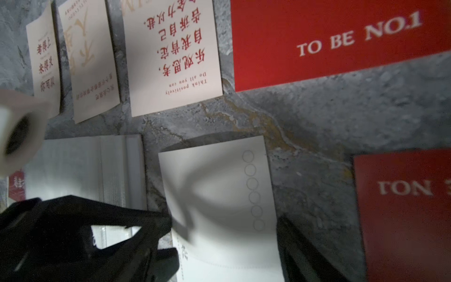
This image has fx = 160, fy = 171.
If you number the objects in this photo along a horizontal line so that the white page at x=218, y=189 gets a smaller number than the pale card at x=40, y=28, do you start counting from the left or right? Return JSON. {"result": "right"}
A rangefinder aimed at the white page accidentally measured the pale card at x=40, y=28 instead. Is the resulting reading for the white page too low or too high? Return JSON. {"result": "too high"}
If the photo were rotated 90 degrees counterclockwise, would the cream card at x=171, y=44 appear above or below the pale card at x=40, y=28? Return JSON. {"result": "above"}
